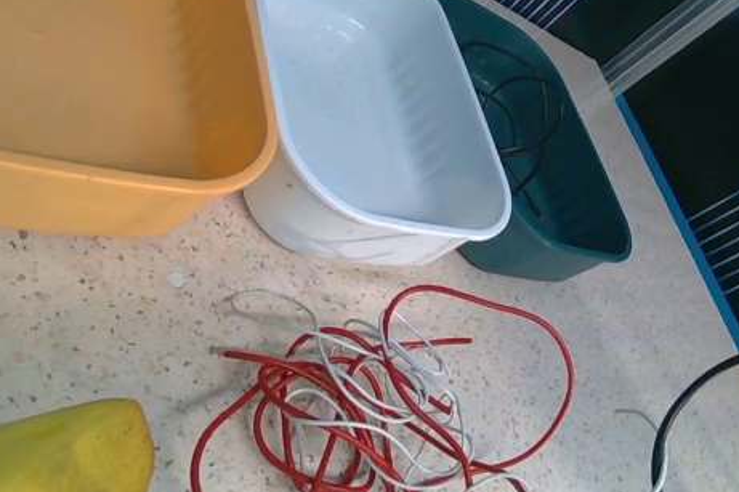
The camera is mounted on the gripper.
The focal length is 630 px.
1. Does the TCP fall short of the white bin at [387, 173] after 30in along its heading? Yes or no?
no
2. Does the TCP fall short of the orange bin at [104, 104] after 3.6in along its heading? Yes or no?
yes
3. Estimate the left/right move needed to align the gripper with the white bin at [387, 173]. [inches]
It's 1.9in left.
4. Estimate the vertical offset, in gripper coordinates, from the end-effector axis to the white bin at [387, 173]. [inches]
It's 3.9in down in the gripper's frame.
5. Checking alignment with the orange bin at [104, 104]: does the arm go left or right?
Hmm, left.
